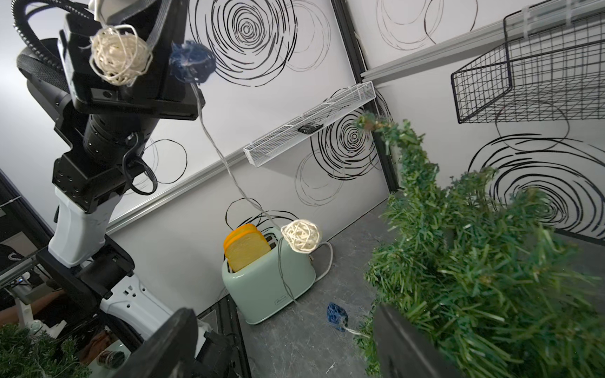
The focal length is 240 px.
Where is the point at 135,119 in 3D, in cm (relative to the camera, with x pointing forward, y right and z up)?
(20.6, -15.6, 6.0)

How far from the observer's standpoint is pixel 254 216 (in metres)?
0.786

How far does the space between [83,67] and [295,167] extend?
66.8 cm

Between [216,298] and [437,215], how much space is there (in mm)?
789

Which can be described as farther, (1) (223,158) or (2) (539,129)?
(1) (223,158)

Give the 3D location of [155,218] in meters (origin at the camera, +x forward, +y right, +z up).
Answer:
(0.661, -0.433, -0.079)

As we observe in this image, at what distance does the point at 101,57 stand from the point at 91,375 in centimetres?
96.5

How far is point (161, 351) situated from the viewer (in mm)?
68

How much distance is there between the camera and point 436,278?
0.667 feet

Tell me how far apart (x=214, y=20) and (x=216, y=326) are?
83.2 cm

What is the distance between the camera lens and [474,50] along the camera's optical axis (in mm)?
551

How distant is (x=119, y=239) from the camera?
0.635 m

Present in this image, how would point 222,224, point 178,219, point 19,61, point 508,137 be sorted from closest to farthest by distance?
1. point 19,61
2. point 508,137
3. point 178,219
4. point 222,224

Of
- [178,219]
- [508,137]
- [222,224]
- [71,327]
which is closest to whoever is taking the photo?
[508,137]

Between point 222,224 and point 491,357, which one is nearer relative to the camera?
point 491,357

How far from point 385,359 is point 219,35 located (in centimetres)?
77.3

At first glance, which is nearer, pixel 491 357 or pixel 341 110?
pixel 491 357

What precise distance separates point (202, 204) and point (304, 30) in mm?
606

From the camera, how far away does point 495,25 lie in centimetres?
46.2

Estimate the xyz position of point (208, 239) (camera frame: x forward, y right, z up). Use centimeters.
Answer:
(73.7, -30.2, -15.1)

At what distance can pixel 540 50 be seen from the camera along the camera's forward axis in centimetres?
44.1

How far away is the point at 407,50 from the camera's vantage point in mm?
682

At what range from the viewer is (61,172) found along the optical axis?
254mm
